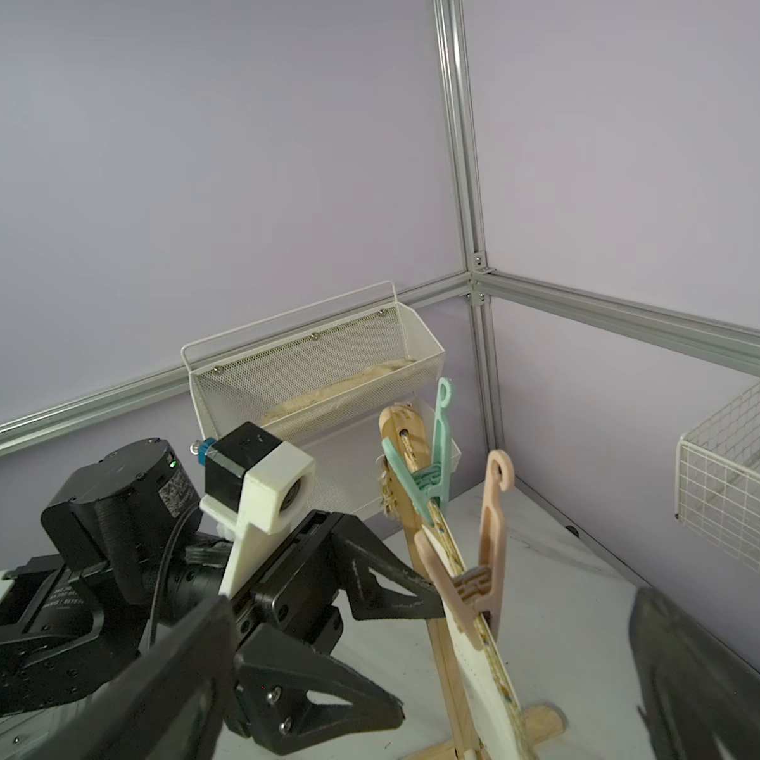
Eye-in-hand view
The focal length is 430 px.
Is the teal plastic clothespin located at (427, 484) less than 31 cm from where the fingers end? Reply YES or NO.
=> YES
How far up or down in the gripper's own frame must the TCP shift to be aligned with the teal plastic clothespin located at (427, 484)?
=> Down by 5.8 cm
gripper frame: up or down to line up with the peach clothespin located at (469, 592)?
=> Down
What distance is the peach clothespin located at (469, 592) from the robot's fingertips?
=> Around 7.9 cm
